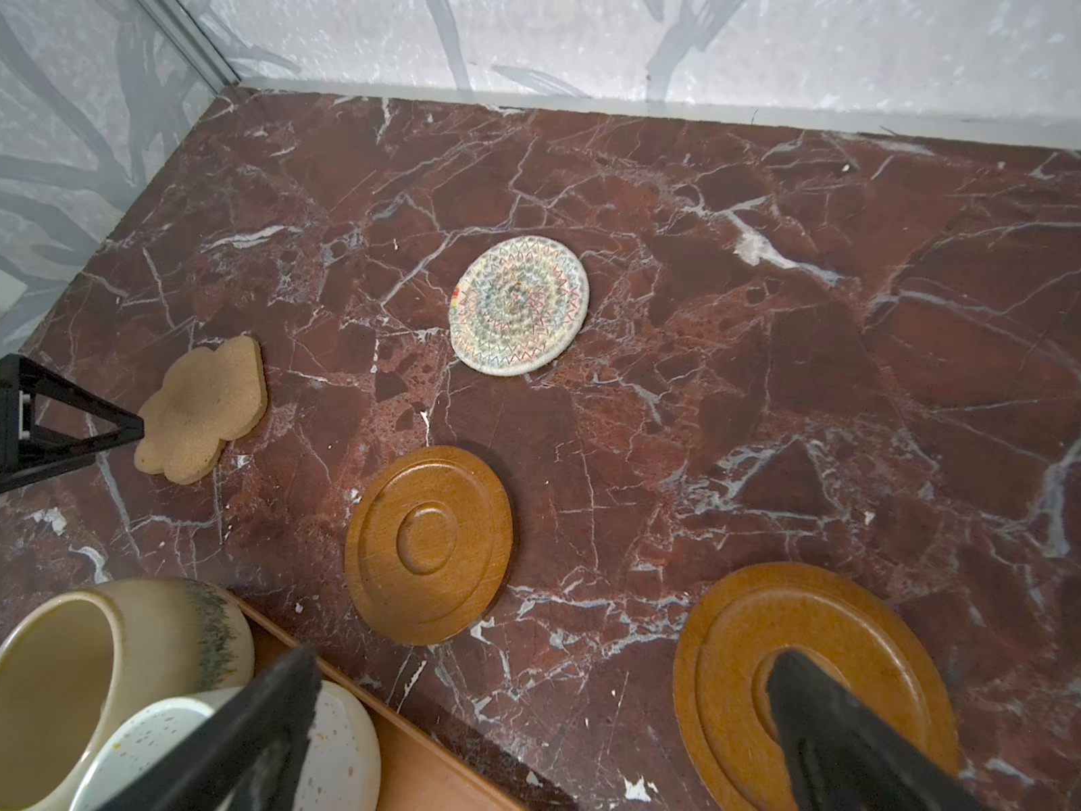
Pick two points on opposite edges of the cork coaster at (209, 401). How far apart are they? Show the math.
Actual size ~ 13.0 cm
Edge pixels: (139, 469), (259, 349)
Apparent size = sqrt((259 - 139)**2 + (469 - 349)**2) = 170 px
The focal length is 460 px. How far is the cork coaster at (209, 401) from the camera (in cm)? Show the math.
Depth = focal length * actual size / apparent size = 460 * 13.0 / 170 = 35.2 cm
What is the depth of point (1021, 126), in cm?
28.6
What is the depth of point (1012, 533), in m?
0.210
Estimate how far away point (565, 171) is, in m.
0.370
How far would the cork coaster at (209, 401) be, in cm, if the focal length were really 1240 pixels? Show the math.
Depth = focal length * actual size / apparent size = 1240 * 13.0 / 170 = 94.8 cm
